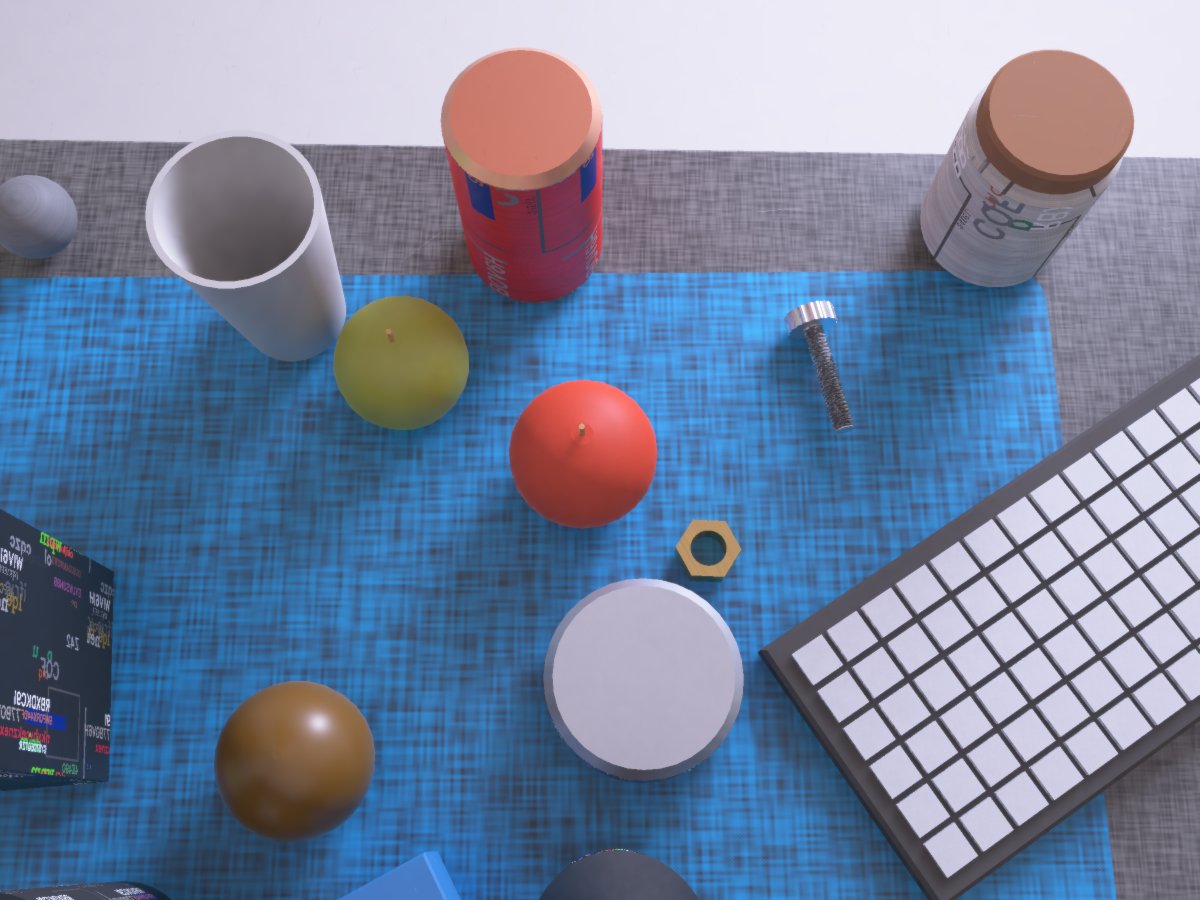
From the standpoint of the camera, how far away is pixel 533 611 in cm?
58.7

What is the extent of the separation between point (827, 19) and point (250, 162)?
1364 mm

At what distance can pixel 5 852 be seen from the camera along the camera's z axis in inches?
21.94

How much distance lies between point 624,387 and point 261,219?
0.607 feet

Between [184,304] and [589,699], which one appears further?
[184,304]

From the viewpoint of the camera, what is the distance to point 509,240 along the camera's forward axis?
22.19 inches

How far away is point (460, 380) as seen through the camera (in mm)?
583

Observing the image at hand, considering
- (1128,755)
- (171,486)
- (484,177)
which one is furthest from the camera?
(171,486)

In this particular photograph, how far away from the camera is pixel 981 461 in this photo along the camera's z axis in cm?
60.8

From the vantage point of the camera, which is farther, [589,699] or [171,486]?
[171,486]

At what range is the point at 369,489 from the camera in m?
0.604

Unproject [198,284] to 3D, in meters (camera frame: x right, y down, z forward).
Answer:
(-0.160, -0.066, 0.516)

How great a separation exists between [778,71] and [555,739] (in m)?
1.344

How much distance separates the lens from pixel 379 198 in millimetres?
649

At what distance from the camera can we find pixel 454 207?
648 millimetres

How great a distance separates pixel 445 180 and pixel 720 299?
152mm

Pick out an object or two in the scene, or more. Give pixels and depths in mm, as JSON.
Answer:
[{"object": "can", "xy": [643, 680], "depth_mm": 544}]

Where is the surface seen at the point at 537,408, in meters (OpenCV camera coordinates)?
(-0.027, -0.018, 0.561)
